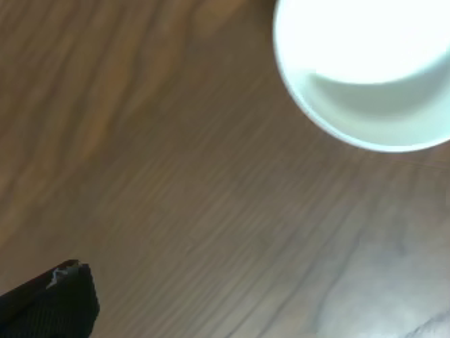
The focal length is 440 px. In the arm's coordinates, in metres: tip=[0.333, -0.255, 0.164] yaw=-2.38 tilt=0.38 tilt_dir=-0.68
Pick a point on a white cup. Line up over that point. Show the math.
White cup: pixel (400, 20)
Spot straight below the gripper: (285, 184)
Error right in the picture ≈ 0.066 m
Error up in the picture ≈ 0.098 m
Picture right, in the arm's axes = (cos(yaw), sin(yaw)) = (cos(-2.38), sin(-2.38)) = (-0.724, -0.690)
Picture up, in the arm's axes = (-sin(yaw), cos(yaw)) = (0.690, -0.724)
Move = error right × picture right + error up × picture up = 0.066 × (-0.724, -0.690) + 0.098 × (0.690, -0.724) = (0.020, -0.116) m
Target = tip + move = (0.333, -0.255) + (0.020, -0.116) = (0.353, -0.371) m
Length of the move = √(0.020² + (-0.116)²) = 0.118 m
Lined up to begin with (within 0.02 m)? 0.118 ≥ 0.02, so no
